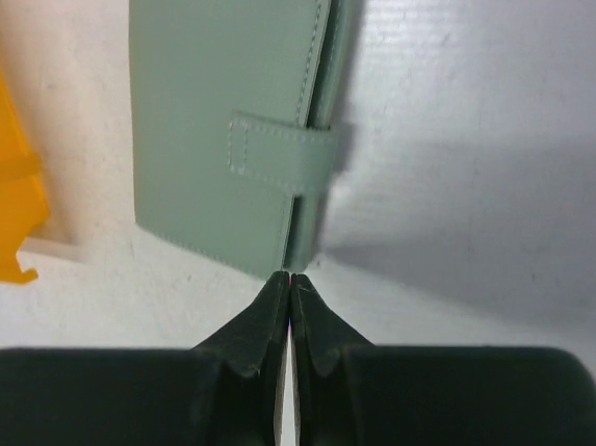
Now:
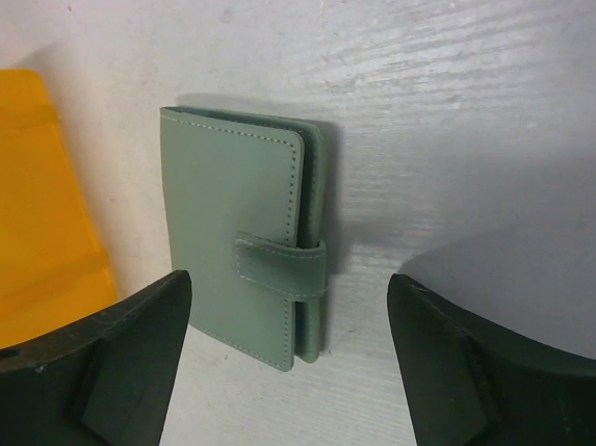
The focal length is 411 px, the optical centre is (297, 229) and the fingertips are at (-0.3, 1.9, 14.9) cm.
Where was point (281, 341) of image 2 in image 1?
[270, 247]
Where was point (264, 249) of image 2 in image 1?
[267, 132]
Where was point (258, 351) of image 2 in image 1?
[239, 262]
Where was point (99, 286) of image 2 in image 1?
[27, 197]
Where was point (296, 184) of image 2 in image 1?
[317, 49]
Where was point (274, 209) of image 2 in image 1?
[284, 81]
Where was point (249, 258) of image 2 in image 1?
[244, 144]
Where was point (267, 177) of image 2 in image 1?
[280, 40]
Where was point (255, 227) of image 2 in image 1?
[257, 104]
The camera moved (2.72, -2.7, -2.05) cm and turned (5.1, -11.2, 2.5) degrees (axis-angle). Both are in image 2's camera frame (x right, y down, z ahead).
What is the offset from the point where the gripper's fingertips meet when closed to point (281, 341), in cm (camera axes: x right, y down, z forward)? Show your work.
In image 1: (270, 247)
Lens distortion: small
Corrected for the turn = (270, 247) rotated by (-5.1, 11.2, -2.5) degrees = (352, 284)
Parallax in x = 352 - 281 = 71 px
Pixels from centre = 352 - 297 = 55 px
Depth = (focal length * move right - pixels from centre * move ahead) / parallax = (411 * 2.72 - 55 * (-2.05)) / 71 = (1117.92 - (-112.75)) / 71 = 1230.67 / 71 = 17.3 cm
Right of the camera = (x - centre x) * depth / focal length = (281 - 297) * 17.3 / 411 = -0.7 cm
Down from the camera = (y - centre y) * depth / focal length = (341 - 229) * 17.3 / 411 = 4.7 cm
Offset = (right, down, depth) - fingertips = (-0.7, 4.7, 17.3) - (-0.3, 1.9, 14.9) = (-0.4, 2.8, 2.4) cm
Would the fingertips close on that exact spot? no
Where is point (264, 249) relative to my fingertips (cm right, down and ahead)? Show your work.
In image 1: (267, 132)
Lens distortion: small
Corrected for the turn = (267, 132) rotated by (-5.1, 11.2, -2.5) degrees = (344, 169)
Parallax in x = 344 - 264 = 80 px
Pixels from centre = 344 - 297 = 47 px
Depth = (focal length * move right - pixels from centre * move ahead) / parallax = (411 * 2.72 - 47 * (-2.05)) / 80 = (1117.92 - (-96.35)) / 80 = 1214.27 / 80 = 15.2 cm
Right of the camera = (x - centre x) * depth / focal length = (264 - 297) * 15.2 / 411 = -1.2 cm
Down from the camera = (y - centre y) * depth / focal length = (249 - 229) * 15.2 / 411 = 0.7 cm
Offset = (right, down, depth) - fingertips = (-1.2, 0.7, 15.2) - (-0.3, 1.9, 14.9) = (-0.9, -1.2, 0.3) cm
Would the fingertips close on that exact spot? maybe
